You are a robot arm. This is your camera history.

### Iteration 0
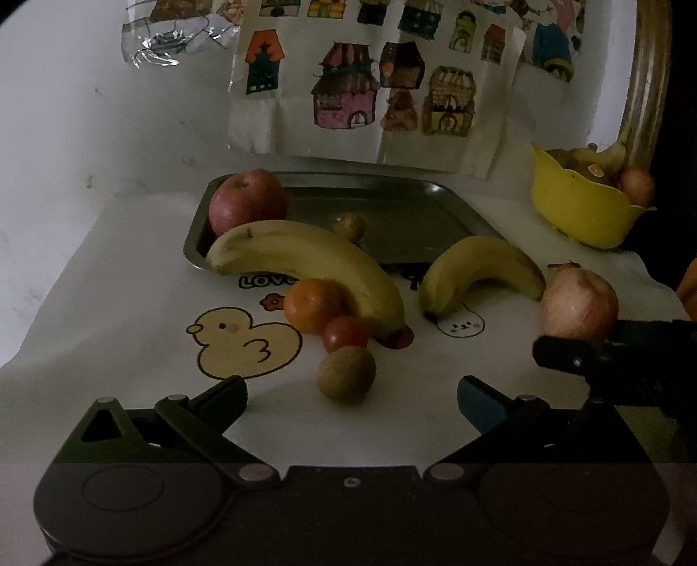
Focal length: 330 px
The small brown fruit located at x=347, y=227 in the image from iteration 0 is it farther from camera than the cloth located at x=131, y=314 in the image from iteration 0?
Yes
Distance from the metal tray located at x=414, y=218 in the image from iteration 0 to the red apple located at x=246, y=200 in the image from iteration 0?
Around 19.5 centimetres

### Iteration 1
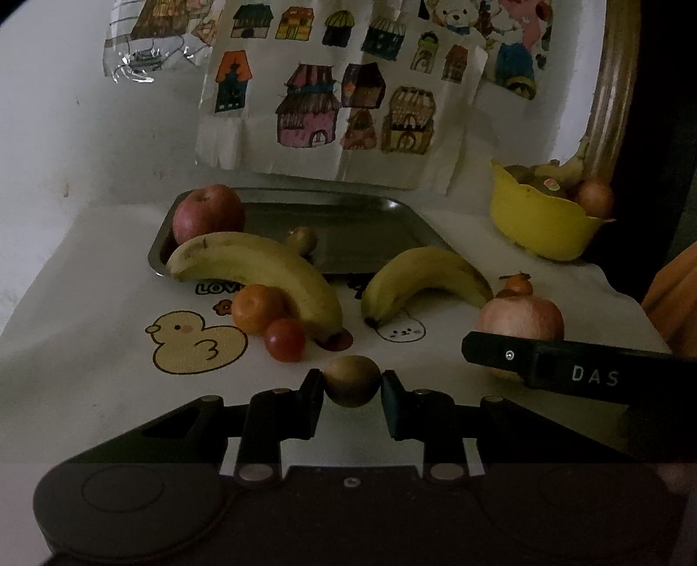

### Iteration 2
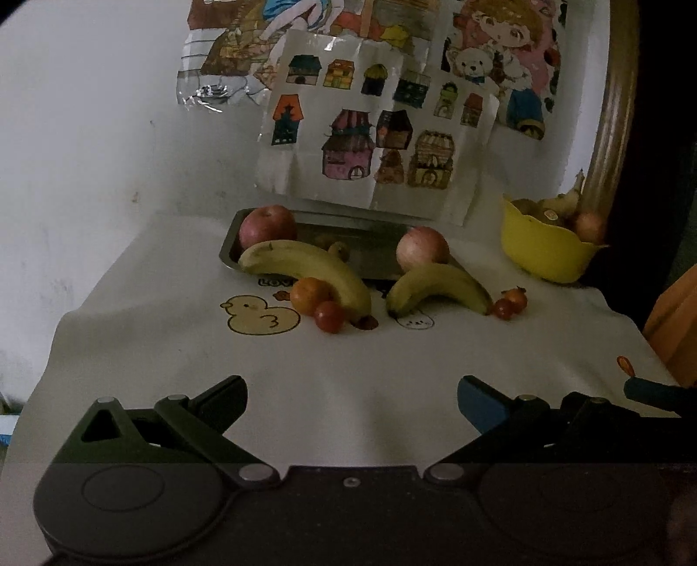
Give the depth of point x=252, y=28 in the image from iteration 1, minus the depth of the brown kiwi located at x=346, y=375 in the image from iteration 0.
12.4 centimetres

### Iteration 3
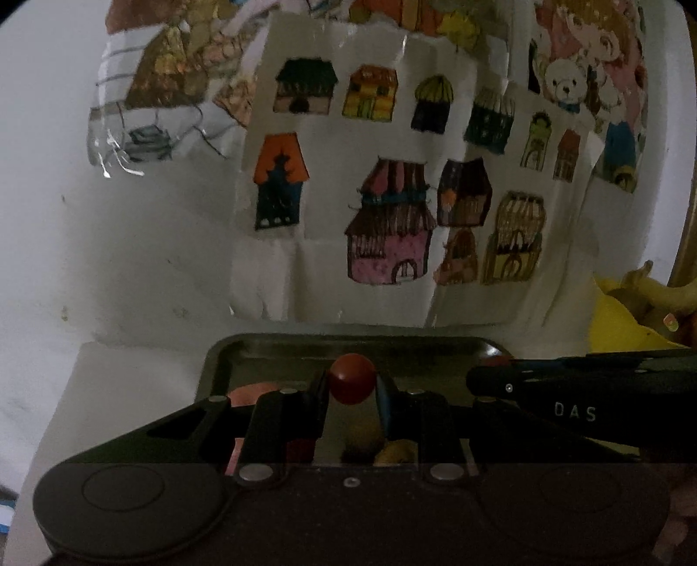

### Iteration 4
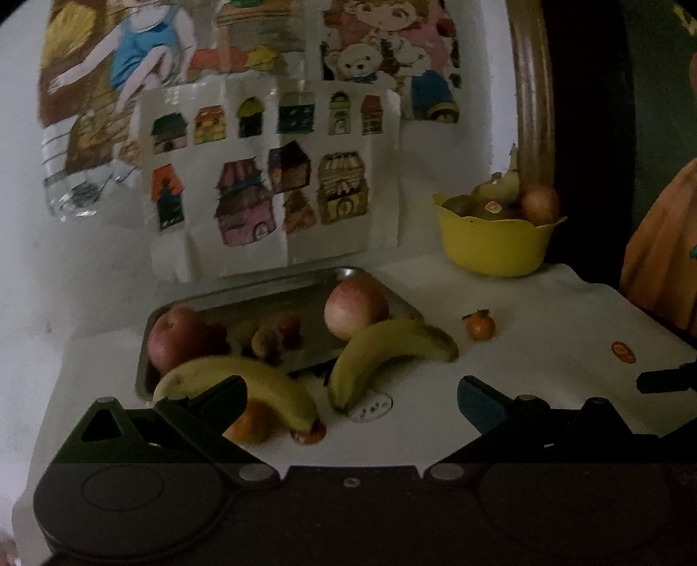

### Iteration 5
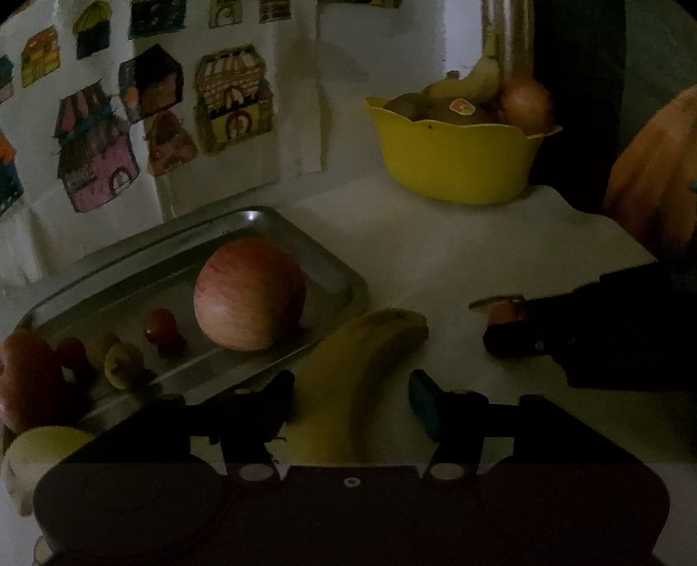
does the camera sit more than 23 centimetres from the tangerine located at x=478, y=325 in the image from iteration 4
Yes
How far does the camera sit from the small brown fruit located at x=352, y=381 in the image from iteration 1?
Around 13.8 centimetres
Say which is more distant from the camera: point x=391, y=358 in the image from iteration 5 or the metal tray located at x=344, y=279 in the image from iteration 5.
The metal tray located at x=344, y=279 in the image from iteration 5
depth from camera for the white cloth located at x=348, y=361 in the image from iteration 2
Around 25.2 centimetres
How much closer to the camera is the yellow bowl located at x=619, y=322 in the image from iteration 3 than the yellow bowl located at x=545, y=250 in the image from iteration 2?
16.0 centimetres
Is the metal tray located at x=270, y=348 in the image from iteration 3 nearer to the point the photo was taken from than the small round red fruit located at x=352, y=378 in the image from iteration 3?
No
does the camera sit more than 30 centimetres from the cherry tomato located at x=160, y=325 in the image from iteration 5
No
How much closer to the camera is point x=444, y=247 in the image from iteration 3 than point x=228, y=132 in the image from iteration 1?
5.0 centimetres
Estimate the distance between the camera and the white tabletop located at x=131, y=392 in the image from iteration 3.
Around 22.4 centimetres
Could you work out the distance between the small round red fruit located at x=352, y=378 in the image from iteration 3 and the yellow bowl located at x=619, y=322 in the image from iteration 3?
Around 33.1 centimetres
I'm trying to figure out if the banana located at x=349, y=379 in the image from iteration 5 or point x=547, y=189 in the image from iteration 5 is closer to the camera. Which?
The banana located at x=349, y=379 in the image from iteration 5
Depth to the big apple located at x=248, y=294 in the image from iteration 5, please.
Around 15.7 centimetres
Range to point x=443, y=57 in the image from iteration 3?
Around 21.5 centimetres
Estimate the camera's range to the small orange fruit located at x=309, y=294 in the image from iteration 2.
Around 28.0 centimetres
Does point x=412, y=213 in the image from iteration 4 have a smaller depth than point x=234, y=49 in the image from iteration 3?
No
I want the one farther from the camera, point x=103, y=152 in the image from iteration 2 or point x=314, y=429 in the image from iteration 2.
Point x=103, y=152 in the image from iteration 2
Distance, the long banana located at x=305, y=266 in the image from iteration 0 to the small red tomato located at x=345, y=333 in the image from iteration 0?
Around 5.6 centimetres
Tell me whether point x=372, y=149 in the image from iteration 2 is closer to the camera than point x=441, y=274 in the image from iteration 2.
No
